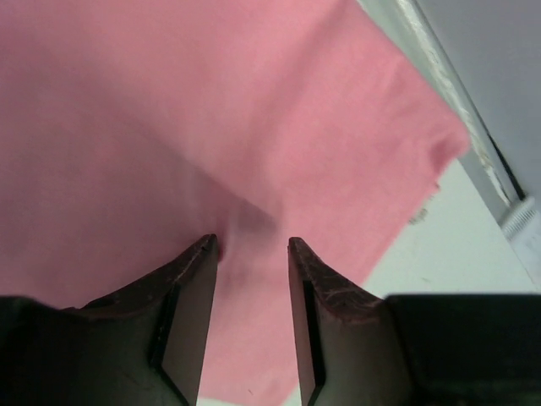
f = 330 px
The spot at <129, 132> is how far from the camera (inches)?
5.7 in

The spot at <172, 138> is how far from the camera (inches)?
6.0 in

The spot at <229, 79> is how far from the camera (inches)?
6.2 in

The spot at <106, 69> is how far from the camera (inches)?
5.3 in

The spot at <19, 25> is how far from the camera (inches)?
4.5 in

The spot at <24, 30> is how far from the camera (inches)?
4.6 in

